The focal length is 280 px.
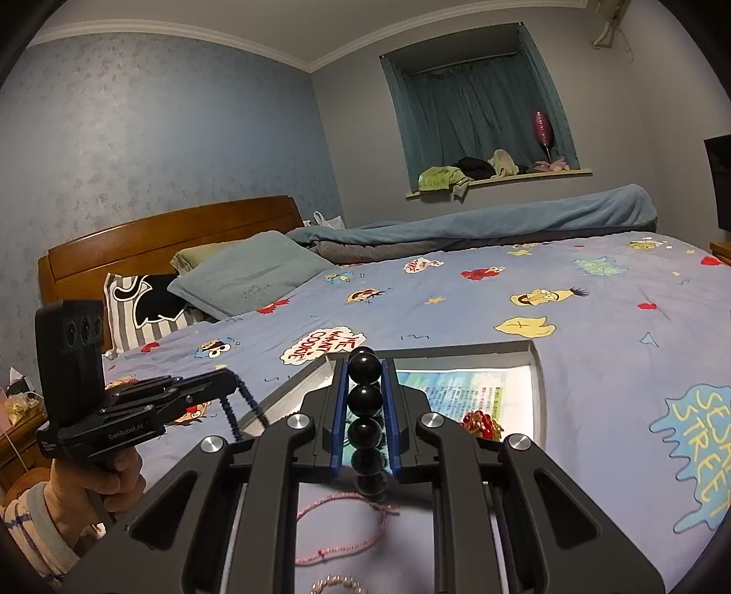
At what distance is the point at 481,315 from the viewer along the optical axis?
18.63 inches

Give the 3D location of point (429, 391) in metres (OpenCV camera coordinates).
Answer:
(0.077, 0.105, 0.305)

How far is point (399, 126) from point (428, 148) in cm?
41.1

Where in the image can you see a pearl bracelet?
[333,580]

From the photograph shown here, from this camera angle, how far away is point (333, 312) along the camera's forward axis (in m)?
0.730

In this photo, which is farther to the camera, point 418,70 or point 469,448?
point 418,70

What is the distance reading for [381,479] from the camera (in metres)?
0.111

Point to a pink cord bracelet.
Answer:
[347,525]

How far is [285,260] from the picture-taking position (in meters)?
1.265

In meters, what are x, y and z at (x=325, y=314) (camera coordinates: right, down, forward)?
(-0.095, 0.037, 0.735)

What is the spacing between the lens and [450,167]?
2.101 meters

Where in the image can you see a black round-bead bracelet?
(364,401)

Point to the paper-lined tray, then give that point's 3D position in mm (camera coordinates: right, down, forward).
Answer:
[534, 366], at (180, 69, 249)

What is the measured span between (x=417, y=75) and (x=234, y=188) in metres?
2.314

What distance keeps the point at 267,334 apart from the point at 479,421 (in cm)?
55.2

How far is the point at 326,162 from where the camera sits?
243.4cm

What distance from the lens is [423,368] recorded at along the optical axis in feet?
1.135

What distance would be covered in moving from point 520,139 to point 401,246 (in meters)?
2.125

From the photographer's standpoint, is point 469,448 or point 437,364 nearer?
point 469,448

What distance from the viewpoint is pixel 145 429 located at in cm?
11.3

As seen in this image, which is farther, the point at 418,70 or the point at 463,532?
the point at 418,70
